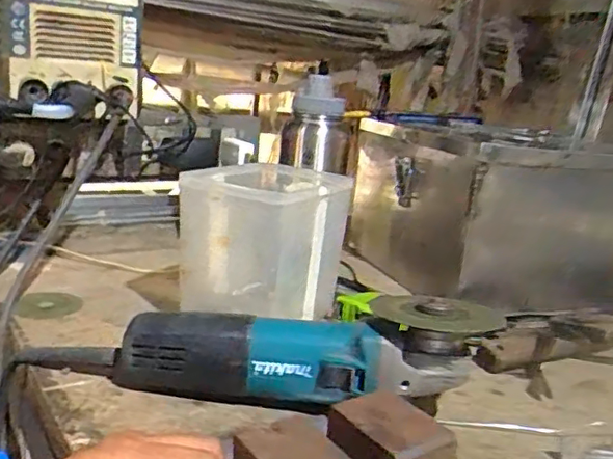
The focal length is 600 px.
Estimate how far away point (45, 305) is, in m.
0.625
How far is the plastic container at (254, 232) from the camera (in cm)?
62.8
